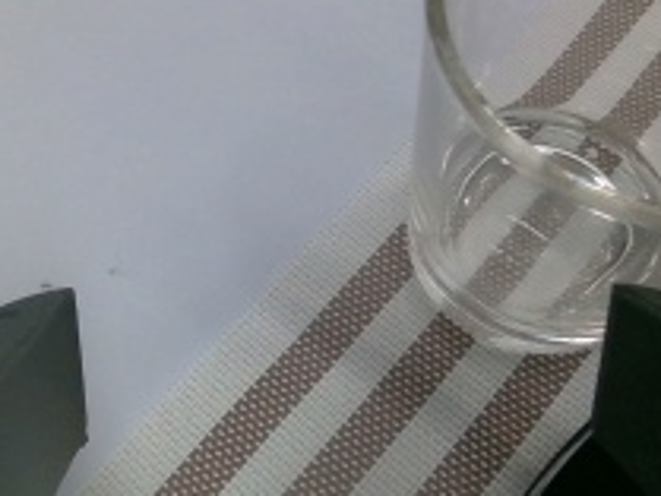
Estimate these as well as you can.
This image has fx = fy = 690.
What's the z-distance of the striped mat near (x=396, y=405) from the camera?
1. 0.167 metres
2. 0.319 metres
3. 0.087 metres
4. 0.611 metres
1.
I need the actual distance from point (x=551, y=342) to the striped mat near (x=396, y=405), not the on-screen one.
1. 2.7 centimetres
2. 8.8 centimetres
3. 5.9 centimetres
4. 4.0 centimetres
4.
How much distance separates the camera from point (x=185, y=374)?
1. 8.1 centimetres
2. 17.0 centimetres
2.
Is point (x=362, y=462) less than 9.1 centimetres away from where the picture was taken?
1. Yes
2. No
2.
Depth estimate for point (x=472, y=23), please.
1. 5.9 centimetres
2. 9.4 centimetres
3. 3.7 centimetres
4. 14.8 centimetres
4.
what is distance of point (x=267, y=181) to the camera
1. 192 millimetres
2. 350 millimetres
1.
